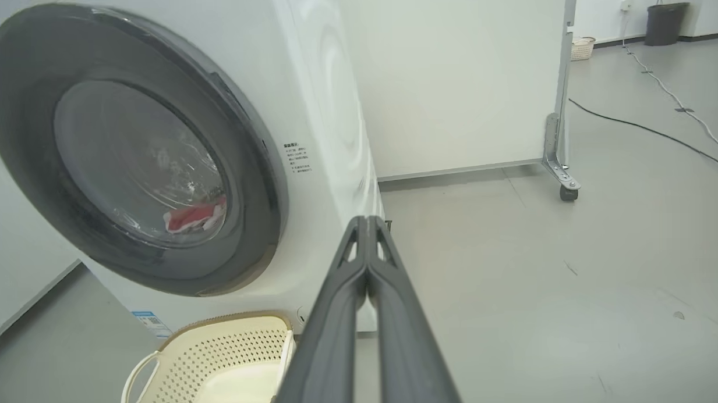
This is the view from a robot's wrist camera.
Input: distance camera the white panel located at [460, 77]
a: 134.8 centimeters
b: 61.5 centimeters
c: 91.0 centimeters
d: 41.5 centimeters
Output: c
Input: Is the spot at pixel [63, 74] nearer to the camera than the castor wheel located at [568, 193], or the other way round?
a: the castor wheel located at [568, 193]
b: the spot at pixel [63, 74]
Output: b
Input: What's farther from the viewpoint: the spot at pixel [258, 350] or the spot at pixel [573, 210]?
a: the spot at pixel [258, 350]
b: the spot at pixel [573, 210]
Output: b
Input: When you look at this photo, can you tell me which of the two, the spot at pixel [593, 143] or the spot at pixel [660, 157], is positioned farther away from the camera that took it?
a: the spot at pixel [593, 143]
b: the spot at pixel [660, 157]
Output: a
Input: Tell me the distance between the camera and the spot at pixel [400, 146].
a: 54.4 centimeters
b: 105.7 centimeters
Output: b
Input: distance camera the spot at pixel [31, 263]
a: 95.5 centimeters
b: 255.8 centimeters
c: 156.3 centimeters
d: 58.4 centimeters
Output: a
